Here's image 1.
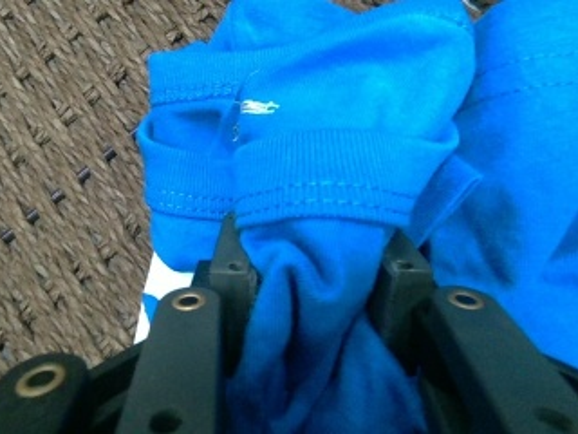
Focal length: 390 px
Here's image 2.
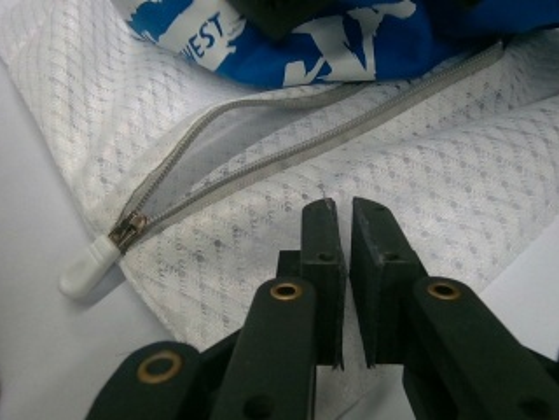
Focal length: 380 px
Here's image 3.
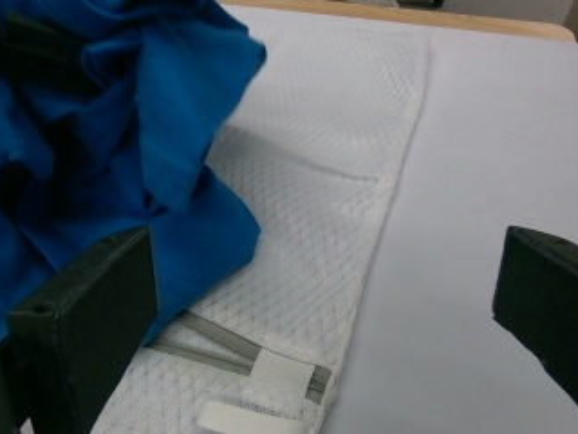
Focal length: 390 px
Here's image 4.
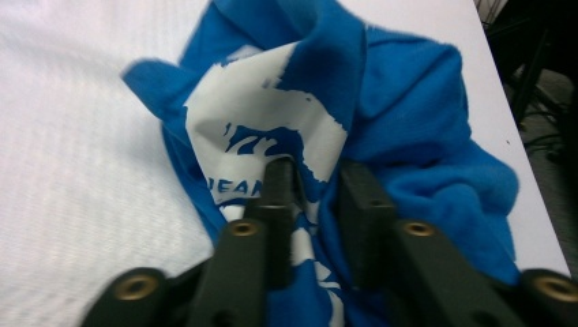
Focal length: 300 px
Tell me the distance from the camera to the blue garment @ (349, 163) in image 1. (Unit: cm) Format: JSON {"answer_cm": 8.1}
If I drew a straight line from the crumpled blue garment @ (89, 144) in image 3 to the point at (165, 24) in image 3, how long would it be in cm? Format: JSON {"answer_cm": 6.5}
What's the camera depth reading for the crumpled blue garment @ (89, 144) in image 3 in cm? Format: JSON {"answer_cm": 18.5}
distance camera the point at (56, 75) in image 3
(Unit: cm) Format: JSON {"answer_cm": 16.8}
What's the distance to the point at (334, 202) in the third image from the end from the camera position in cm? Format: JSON {"answer_cm": 9.8}
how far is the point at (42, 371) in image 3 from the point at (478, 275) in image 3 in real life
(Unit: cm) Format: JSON {"answer_cm": 18.0}
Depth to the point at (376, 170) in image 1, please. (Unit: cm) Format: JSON {"answer_cm": 8.1}
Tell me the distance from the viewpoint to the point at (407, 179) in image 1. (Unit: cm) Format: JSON {"answer_cm": 8.2}
